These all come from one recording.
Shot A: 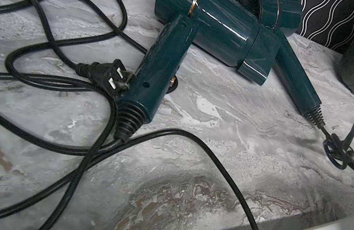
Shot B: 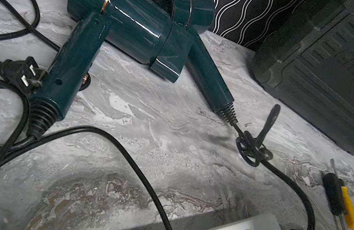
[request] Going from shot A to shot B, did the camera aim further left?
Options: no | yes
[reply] no
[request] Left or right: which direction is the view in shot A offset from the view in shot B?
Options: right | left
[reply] left
